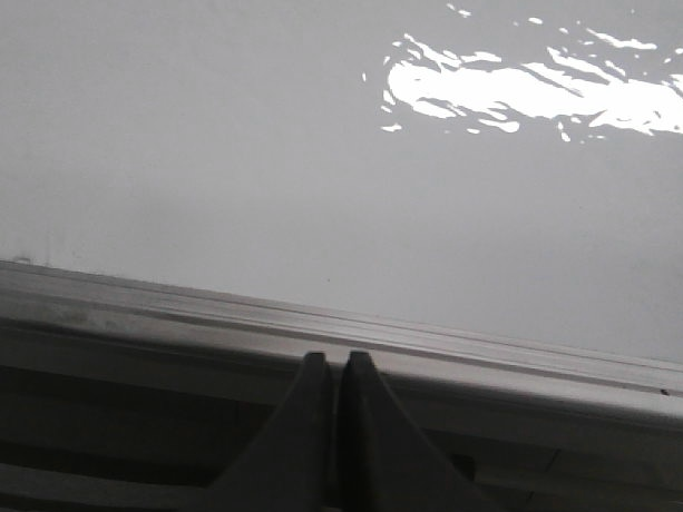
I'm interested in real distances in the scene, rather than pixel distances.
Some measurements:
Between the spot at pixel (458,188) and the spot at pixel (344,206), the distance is 4.1 cm.
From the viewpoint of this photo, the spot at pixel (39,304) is 18.2 cm away.
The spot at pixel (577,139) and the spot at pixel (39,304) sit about 19.2 cm from each other.
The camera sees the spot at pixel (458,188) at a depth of 19.3 cm.
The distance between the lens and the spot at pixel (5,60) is 19.4 cm.
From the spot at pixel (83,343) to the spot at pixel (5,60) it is 10.6 cm.
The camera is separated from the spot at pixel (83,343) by 17.4 cm.
